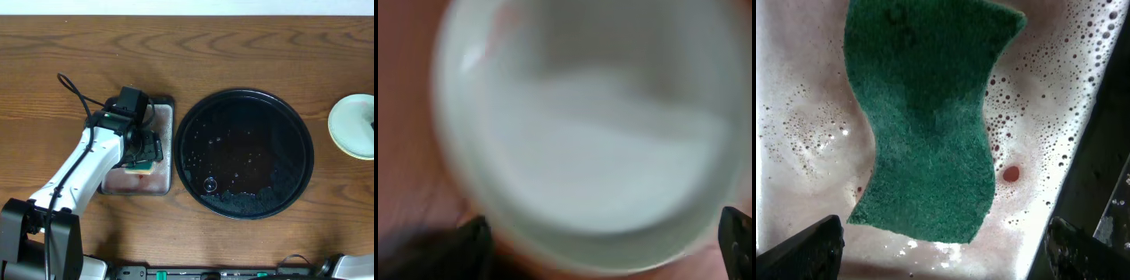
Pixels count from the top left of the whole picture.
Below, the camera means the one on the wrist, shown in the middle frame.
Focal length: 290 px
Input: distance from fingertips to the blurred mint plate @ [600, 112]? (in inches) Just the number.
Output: 3.6
